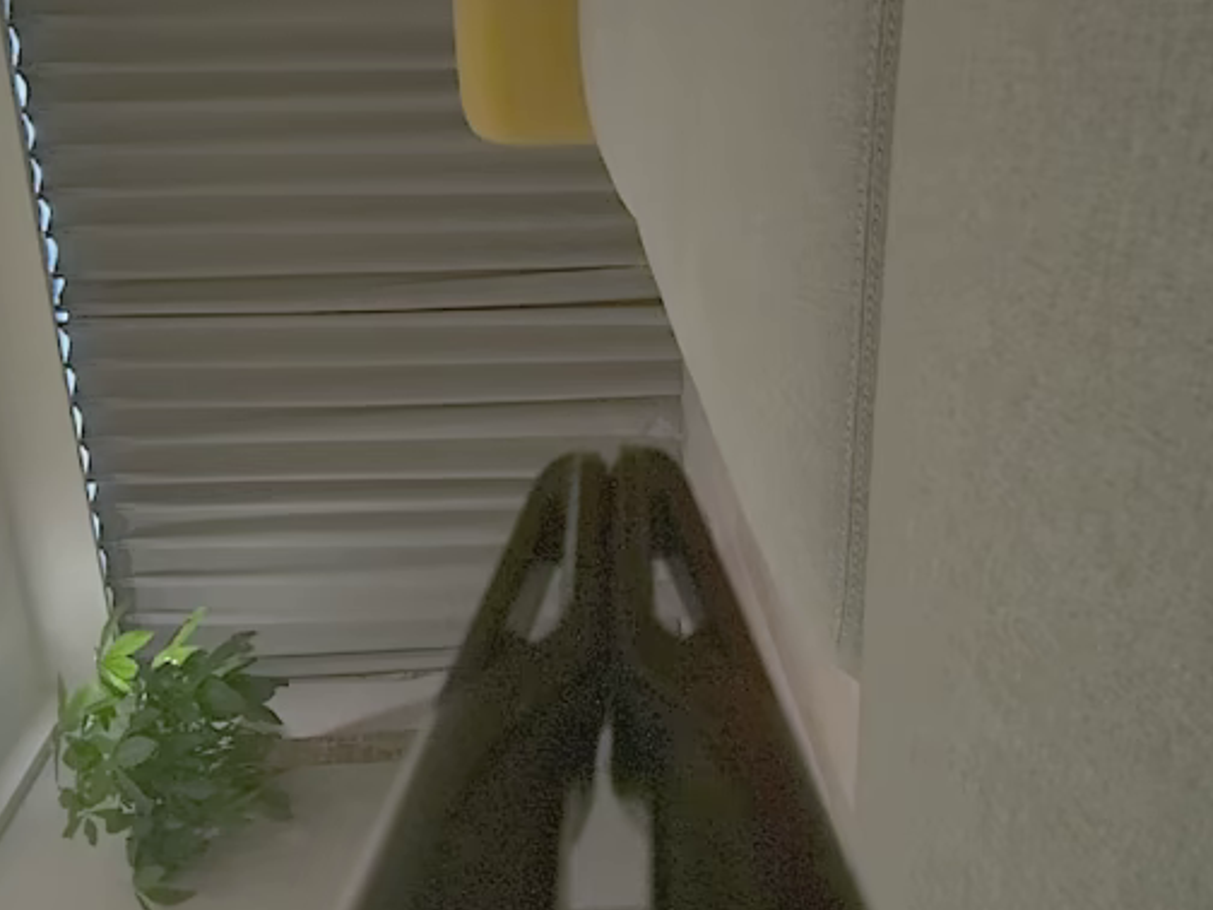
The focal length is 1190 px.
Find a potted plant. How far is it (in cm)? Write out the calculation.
Location: (167, 757)
Endpoints: (57, 774), (278, 753)
Size in the image = √((278 - 57)² + (774 - 753)²) = 222 px
Physical size ≈ 62.0 cm
Depth = focal length · physical size / size in the image = 1190 · 62.0 / 222 = 332.3 cm
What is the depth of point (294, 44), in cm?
357.5
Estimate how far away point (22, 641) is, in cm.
409.2
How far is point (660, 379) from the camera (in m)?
3.990
